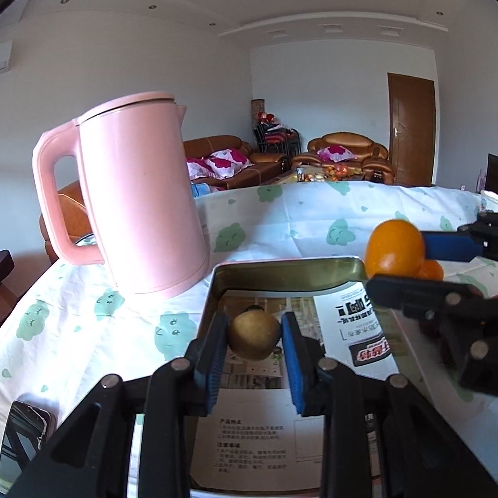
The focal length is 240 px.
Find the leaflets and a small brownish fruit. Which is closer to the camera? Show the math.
Leaflets: pixel (358, 324), depth ≈ 20.0 cm
Small brownish fruit: pixel (254, 334), depth ≈ 10.5 cm
Compare the depths: 10.5 < 20.0
Closer to the camera: small brownish fruit
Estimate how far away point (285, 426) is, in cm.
13.2
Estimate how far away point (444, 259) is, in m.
0.109
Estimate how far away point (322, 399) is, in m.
0.065
